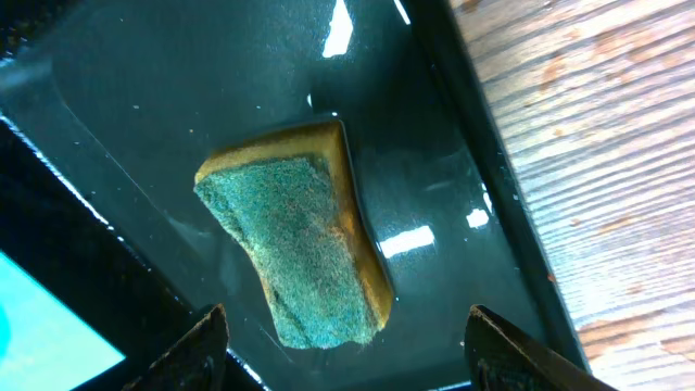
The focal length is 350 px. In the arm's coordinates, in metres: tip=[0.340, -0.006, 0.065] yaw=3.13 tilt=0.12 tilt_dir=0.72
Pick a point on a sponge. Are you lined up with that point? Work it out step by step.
Sponge: pixel (274, 185)
Where the gripper would land: (357, 215)
Error right in the image ≈ -0.029 m
Error up in the image ≈ 0.017 m
Image right, in the arm's axes = (cos(yaw), sin(yaw)) = (cos(3.13), sin(3.13)) = (-1.000, 0.012)
Image up, in the arm's axes = (-sin(yaw), cos(yaw)) = (-0.012, -1.000)
Move = error right * image right + error up * image up = -0.029 * (-1.000, 0.012) + 0.017 * (-0.012, -1.000) = (0.029, -0.017) m
Goal = tip + move = (0.340, -0.006) + (0.029, -0.017) = (0.369, -0.023) m
Distance to move = sqrt(0.029^2 + (-0.017)^2) = 0.034 m
Lined up (within 0.02 m)? 0.034 >= 0.02, so no
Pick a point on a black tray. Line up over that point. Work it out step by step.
Black tray: pixel (153, 80)
Where the gripper would land: (357, 215)
Error right in the image ≈ -0.083 m
Error up in the image ≈ 0.048 m
Image right, in the arm's axes = (cos(yaw), sin(yaw)) = (cos(3.13), sin(3.13)) = (-1.000, 0.012)
Image up, in the arm's axes = (-sin(yaw), cos(yaw)) = (-0.012, -1.000)
Move = error right * image right + error up * image up = -0.083 * (-1.000, 0.012) + 0.048 * (-0.012, -1.000) = (0.082, -0.049) m
Goal = tip + move = (0.340, -0.006) + (0.082, -0.049) = (0.422, -0.055) m
Distance to move = sqrt(0.082^2 + (-0.049)^2) = 0.096 m
Already lined up (within 0.02 m)? 0.096 >= 0.02, so no
